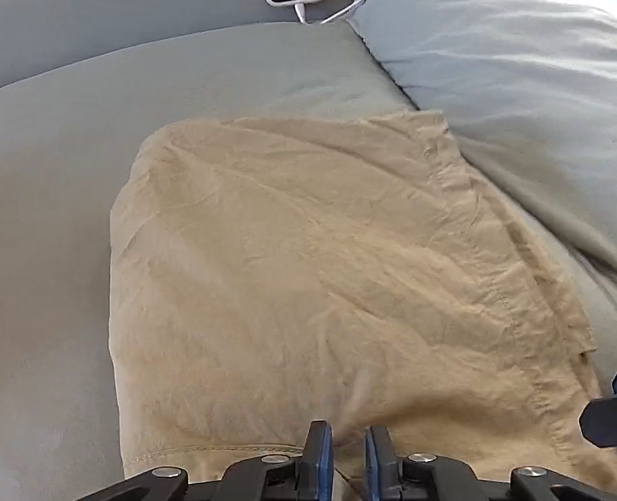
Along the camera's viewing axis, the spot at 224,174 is 10.3 inches out.
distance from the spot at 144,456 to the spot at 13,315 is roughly 5.6 inches
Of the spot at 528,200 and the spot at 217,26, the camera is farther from the spot at 217,26.
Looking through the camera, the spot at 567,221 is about 12.4 inches away.
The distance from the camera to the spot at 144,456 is 6.4 inches.
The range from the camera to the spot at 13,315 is 9.8 inches.
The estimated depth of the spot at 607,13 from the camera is 18.3 inches.
